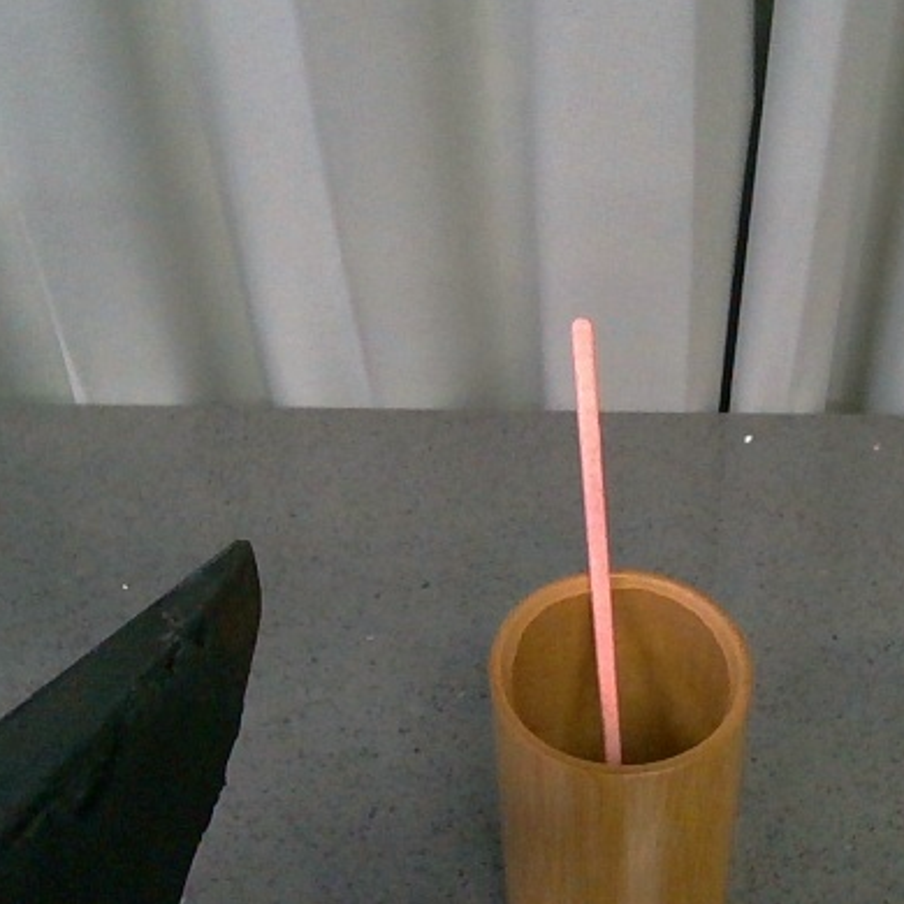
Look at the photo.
Q1. Would the cup have to move leftward in the picture to reach its centre?
A1. yes

Q2. From which side should air be blown at the cup to move it toward the photo's middle, left or right?
A2. right

